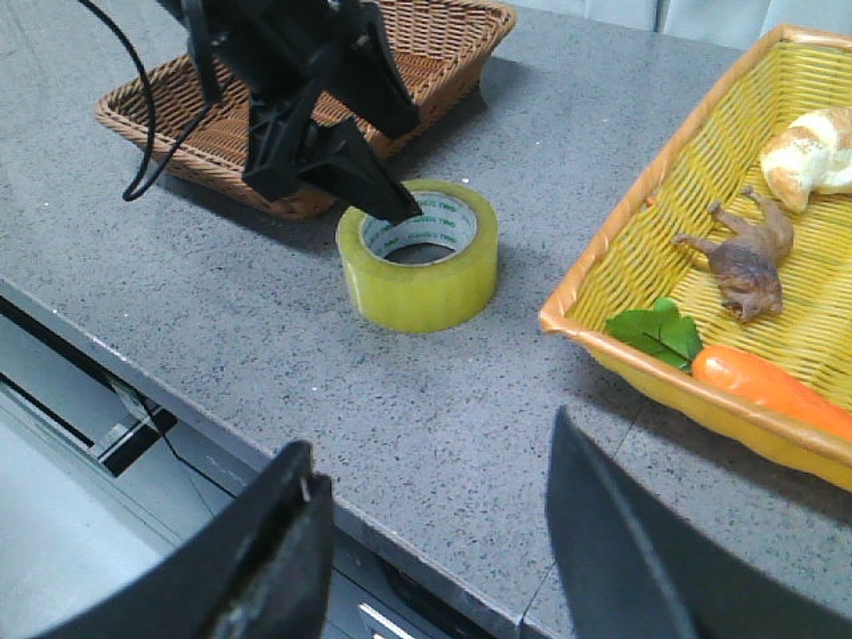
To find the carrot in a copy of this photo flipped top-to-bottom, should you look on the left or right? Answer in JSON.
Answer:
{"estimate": "right"}
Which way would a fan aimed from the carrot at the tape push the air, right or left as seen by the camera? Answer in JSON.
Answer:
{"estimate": "left"}
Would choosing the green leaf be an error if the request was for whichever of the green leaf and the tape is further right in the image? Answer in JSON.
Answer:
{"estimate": "no"}
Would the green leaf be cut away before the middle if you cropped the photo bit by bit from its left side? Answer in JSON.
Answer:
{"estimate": "no"}
